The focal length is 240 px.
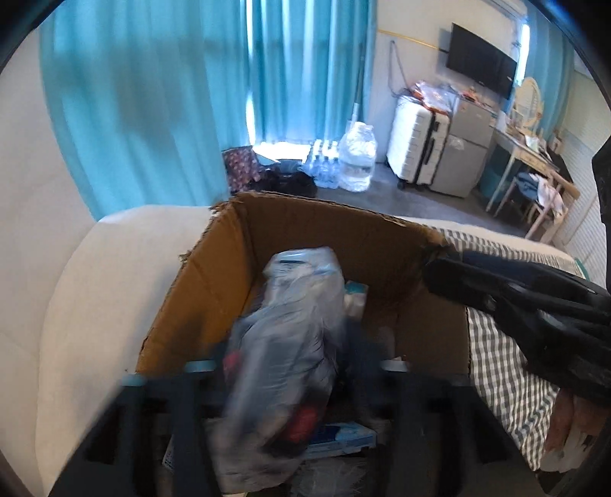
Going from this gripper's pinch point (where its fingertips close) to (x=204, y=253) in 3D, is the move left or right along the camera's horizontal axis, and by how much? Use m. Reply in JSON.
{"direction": "left", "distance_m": 0.081}

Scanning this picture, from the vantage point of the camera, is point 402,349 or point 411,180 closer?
point 402,349

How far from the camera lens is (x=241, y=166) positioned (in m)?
1.37

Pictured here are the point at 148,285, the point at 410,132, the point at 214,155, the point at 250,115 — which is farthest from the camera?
the point at 250,115

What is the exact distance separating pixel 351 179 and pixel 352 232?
130.5cm

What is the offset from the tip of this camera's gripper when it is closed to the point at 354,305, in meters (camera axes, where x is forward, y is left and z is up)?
(0.120, -0.061, -0.016)

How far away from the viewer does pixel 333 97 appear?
1.46 meters

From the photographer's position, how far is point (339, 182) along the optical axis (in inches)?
57.00

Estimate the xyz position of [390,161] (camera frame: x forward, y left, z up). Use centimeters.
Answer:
(163.3, -71.7, 76.4)

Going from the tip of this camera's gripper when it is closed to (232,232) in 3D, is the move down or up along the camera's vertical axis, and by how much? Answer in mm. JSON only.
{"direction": "up", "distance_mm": 62}

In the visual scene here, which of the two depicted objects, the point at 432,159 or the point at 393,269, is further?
the point at 432,159

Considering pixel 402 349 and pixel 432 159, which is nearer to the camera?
pixel 402 349

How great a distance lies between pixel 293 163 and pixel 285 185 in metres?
0.31

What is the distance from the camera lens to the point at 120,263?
0.34m

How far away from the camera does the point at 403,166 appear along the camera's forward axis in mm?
1435

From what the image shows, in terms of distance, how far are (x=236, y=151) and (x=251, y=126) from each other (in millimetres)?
440

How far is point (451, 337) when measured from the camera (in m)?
0.15

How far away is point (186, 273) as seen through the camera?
16.6 cm

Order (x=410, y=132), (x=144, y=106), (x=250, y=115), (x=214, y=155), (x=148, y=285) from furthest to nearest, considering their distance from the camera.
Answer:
1. (x=250, y=115)
2. (x=410, y=132)
3. (x=214, y=155)
4. (x=144, y=106)
5. (x=148, y=285)

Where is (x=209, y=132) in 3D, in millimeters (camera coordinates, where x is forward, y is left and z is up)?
(917, 422, 591)

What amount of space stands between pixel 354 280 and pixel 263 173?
4.311 feet

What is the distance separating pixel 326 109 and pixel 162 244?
5.605ft

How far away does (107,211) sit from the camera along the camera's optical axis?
0.49 meters

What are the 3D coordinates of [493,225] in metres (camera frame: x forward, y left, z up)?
(1.365, -1.532, 0.266)

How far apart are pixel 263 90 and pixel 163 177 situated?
1.28 meters

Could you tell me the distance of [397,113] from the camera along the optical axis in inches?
54.12

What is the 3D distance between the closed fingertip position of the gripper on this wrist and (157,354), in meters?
0.10
